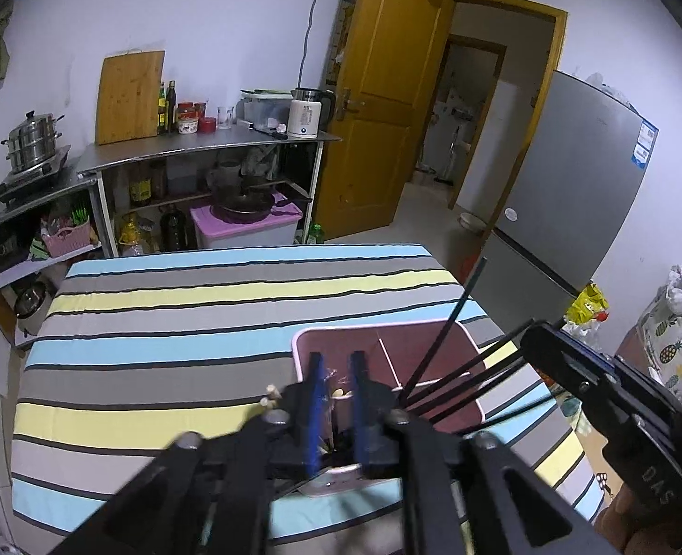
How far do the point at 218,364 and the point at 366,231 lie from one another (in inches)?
74.15

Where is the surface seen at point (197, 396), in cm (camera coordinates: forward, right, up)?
(26.0, -15.2, -12.6)

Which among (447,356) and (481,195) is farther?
(481,195)

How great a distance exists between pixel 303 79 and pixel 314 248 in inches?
55.78

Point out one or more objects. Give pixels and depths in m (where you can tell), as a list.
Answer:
- grey fridge (573, 189): 0.775 m
- striped table (199, 329): 0.331 m
- open yellow door (386, 105): 1.482 m
- steel counter (199, 144): 0.930 m
- kettle (305, 119): 1.140 m
- pink utensil holder (433, 334)

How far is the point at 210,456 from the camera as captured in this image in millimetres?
59

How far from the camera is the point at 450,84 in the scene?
2901 mm

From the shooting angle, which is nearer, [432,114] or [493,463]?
[493,463]

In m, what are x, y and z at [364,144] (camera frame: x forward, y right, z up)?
(1.576, 0.142, 0.787)

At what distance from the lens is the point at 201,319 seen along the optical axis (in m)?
0.34

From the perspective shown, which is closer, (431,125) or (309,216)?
(309,216)

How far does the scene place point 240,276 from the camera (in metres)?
0.44

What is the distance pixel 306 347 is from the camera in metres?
0.20

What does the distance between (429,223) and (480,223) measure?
1.995 ft

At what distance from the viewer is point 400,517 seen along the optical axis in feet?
0.67

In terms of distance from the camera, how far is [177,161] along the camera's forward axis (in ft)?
3.79

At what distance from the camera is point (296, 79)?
138.1 centimetres

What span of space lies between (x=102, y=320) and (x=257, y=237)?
107.1cm
